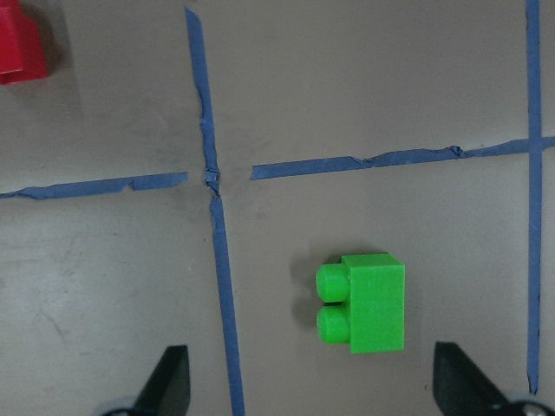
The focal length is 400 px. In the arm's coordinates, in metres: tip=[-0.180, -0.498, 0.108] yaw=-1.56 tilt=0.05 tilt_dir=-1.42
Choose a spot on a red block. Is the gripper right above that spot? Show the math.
Red block: pixel (22, 54)
Going straight down, the gripper lands at: (286, 267)
Gap right in the picture ≈ -0.159 m
Gap up in the picture ≈ 0.146 m
Picture right, in the arm's axes = (cos(yaw), sin(yaw)) = (cos(-1.56), sin(-1.56)) = (0.011, -1.000)
Picture up, in the arm's axes = (-sin(yaw), cos(yaw)) = (1.000, 0.011)
Move = gap right × picture right + gap up × picture up = -0.159 × (0.011, -1.000) + 0.146 × (1.000, 0.011) = (0.144, 0.161) m
Target = tip + move = (-0.180, -0.498) + (0.144, 0.161) = (-0.036, -0.337) m
Length of the move = √(0.144² + 0.161²) = 0.216 m
Lined up (within 0.02 m)? 0.216 ≥ 0.02, so no
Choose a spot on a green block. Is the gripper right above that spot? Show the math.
Green block: pixel (367, 282)
Going straight down, the gripper lands at: (286, 267)
Gap right in the picture ≈ 0.051 m
Gap up in the picture ≈ -0.004 m
Picture right, in the arm's axes = (cos(yaw), sin(yaw)) = (cos(-1.56), sin(-1.56)) = (0.011, -1.000)
Picture up, in the arm's axes = (-sin(yaw), cos(yaw)) = (1.000, 0.011)
Move = gap right × picture right + gap up × picture up = 0.051 × (0.011, -1.000) + (-0.004) × (1.000, 0.011) = (-0.003, -0.051) m
Target = tip + move = (-0.180, -0.498) + (-0.003, -0.051) = (-0.183, -0.549) m
Length of the move = √((-0.003)² + (-0.051)²) = 0.051 m
Lined up (within 0.02 m)? 0.051 ≥ 0.02, so no
